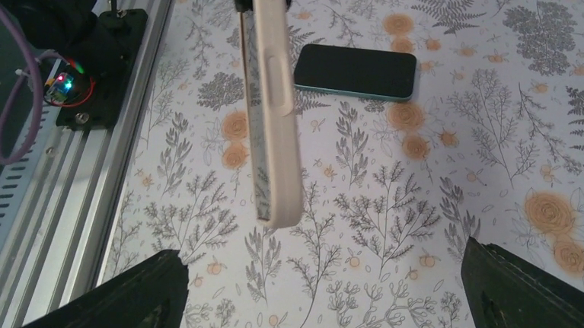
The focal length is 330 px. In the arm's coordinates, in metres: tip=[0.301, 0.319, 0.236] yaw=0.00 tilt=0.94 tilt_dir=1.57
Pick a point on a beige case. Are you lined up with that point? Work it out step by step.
Beige case: pixel (276, 174)
Where the gripper would land if lowered vertically: (335, 308)
Gap right in the image ≈ -0.018 m
Gap up in the image ≈ 0.030 m
Image right, in the arm's axes = (cos(yaw), sin(yaw)) = (cos(0.00), sin(0.00)) = (1.000, 0.000)
Image up, in the arm's axes = (-sin(yaw), cos(yaw)) = (0.000, 1.000)
Move = gap right · image right + gap up · image up = -0.018 · (1.000, 0.000) + 0.030 · (0.000, 1.000) = (-0.018, 0.030) m
Target = tip + move = (0.301, 0.319) + (-0.018, 0.030) = (0.283, 0.349) m
Distance to move = √((-0.018)² + 0.030²) = 0.035 m
Lined up (within 0.02 m)? 0.035 ≥ 0.02, so no
